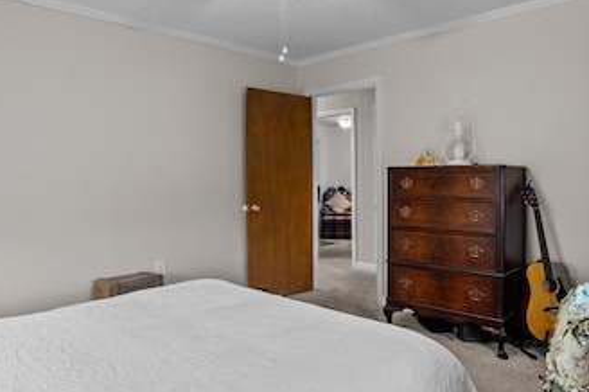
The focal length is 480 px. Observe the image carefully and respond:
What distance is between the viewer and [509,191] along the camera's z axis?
10.9 ft

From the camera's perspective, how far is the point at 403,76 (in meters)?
4.19

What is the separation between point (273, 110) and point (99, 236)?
2001 millimetres

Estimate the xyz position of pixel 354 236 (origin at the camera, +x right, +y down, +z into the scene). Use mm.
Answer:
(796, 529, 6514)

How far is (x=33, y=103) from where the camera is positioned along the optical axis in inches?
127

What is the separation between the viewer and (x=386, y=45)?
427 centimetres

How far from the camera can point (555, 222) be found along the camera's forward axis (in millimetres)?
3431

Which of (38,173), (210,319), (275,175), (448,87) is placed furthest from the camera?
(275,175)

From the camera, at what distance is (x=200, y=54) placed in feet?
13.7

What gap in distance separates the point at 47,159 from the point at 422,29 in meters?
3.12

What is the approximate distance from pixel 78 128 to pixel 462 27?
306 cm

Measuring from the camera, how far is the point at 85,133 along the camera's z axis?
3.47m

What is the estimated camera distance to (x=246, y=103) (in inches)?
174

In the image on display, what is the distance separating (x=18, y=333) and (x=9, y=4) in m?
2.37

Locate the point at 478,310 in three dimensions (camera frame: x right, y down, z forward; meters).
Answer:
(1.25, 0.77, 3.36)

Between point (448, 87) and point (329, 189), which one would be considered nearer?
point (448, 87)

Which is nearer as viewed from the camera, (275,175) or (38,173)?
(38,173)

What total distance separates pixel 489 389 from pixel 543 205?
54.8 inches

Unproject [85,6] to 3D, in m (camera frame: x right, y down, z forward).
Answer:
(-1.53, -1.39, 3.37)

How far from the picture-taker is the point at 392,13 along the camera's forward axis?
3595 mm

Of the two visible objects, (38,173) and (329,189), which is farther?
(329,189)

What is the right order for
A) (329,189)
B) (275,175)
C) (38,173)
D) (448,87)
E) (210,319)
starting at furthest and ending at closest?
(329,189)
(275,175)
(448,87)
(38,173)
(210,319)

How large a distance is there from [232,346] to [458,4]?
9.57ft
